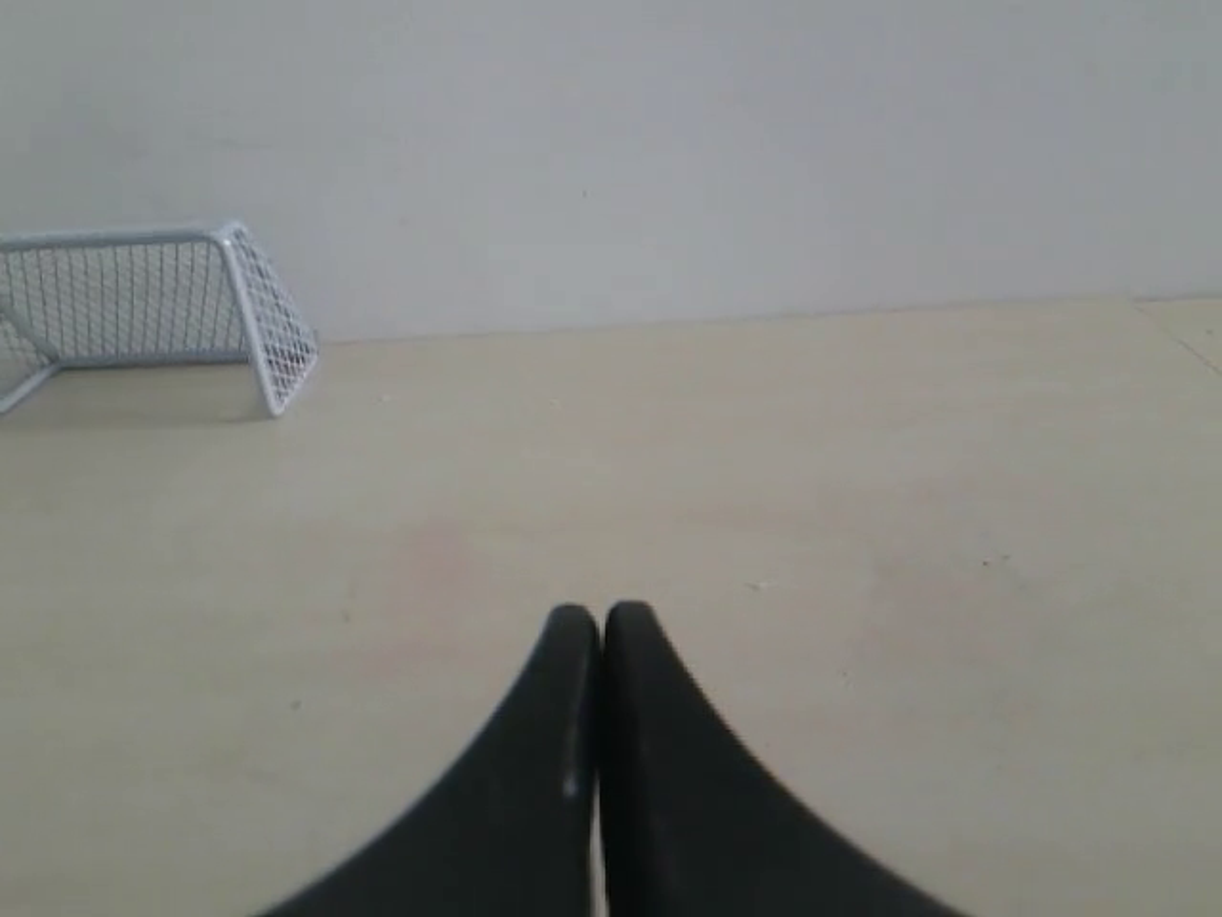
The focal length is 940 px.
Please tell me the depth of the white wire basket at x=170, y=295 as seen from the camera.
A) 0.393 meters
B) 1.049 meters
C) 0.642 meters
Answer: C)
